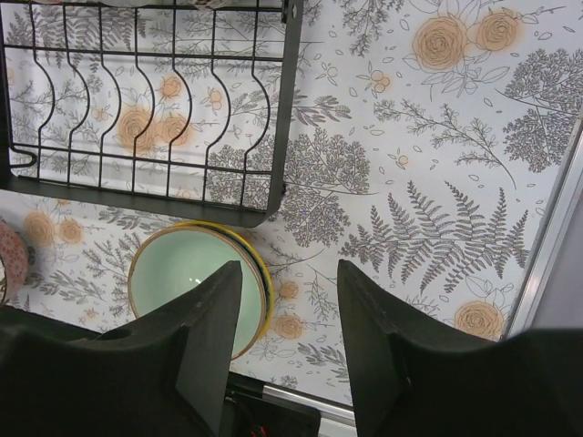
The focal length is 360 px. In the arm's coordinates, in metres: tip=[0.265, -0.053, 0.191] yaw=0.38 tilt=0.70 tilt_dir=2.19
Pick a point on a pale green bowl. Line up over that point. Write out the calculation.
Pale green bowl: pixel (177, 259)
Where the gripper would land: (331, 206)
Error right in the picture ≈ -0.127 m
Error up in the picture ≈ -0.043 m
Picture right, in the arm's axes = (cos(yaw), sin(yaw)) = (cos(0.38), sin(0.38)) = (0.929, 0.371)
Picture up, in the arm's axes = (-sin(yaw), cos(yaw)) = (-0.371, 0.929)
Move = error right × picture right + error up × picture up = -0.127 × (0.929, 0.371) + (-0.043) × (-0.371, 0.929) = (-0.102, -0.087) m
New position = tip + move = (0.265, -0.053) + (-0.102, -0.087) = (0.163, -0.140) m
Length of the move = √((-0.102)² + (-0.087)²) = 0.134 m
Lined up before moving (within 0.02 m)? 0.134 ≥ 0.02, so no
